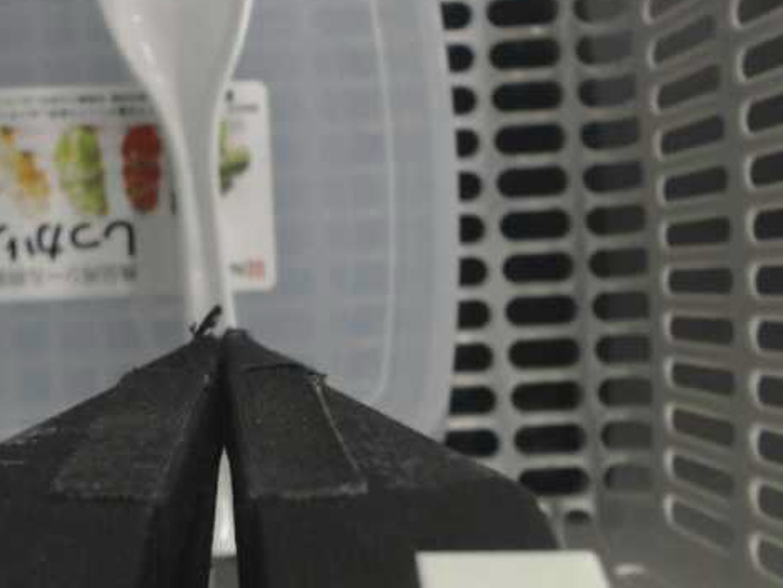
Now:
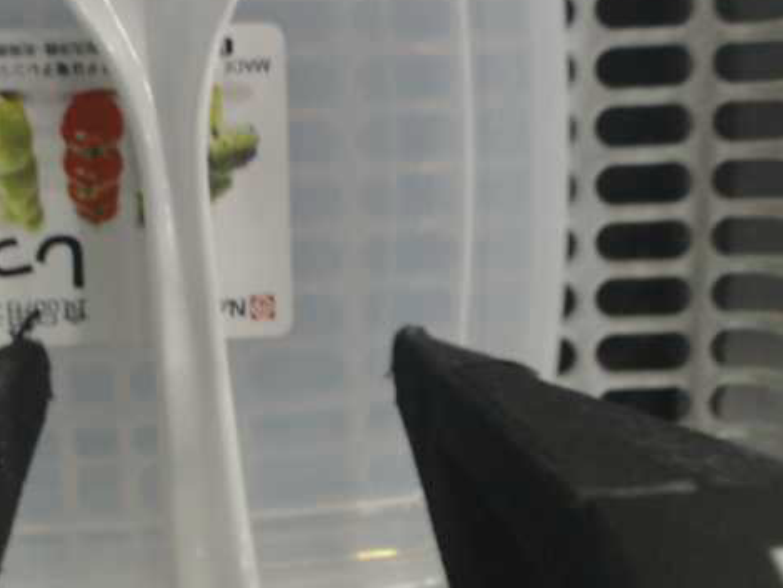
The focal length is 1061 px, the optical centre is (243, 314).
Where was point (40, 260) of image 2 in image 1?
[106, 237]
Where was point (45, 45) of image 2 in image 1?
[111, 96]
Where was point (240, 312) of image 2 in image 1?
[241, 272]
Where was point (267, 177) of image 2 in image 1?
[257, 181]
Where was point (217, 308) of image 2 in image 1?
[226, 272]
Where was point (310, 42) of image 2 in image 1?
[284, 95]
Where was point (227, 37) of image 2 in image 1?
[229, 89]
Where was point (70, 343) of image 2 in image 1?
[125, 295]
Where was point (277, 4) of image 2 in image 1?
[262, 71]
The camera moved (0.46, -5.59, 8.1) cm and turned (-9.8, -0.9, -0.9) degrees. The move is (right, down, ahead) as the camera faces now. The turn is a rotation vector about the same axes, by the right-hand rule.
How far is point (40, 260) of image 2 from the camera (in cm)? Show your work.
Same point in image 1: (106, 237)
Lens distortion: small
Corrected for the turn = (106, 237) rotated by (9.8, 0.9, 0.9) degrees = (122, 49)
Parallax in y = 49 - 260 = -211 px
Pixels from centre = 49 - 314 = -265 px
Depth = (focal length × move down - pixels from centre × move ahead) / parallax = (1061 × (-5.59) - (-265) × 8.1) / (-211) = (-5930.99 - (-2146.5)) / (-211) = -3784.49 / (-211) = 17.9 cm
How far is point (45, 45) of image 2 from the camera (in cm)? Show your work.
Same point in image 1: (111, 96)
Lens distortion: small
Corrected for the turn = (111, 96) rotated by (9.8, 0.9, 0.9) degrees = (127, -103)
Parallax in y = -103 - 45 = -148 px
Pixels from centre = -103 - 314 = -417 px
Depth = (focal length × move down - pixels from centre × move ahead) / parallax = (1061 × (-5.59) - (-417) × 8.1) / (-148) = (-5930.99 - (-3377.7)) / (-148) = -2553.29 / (-148) = 17.3 cm
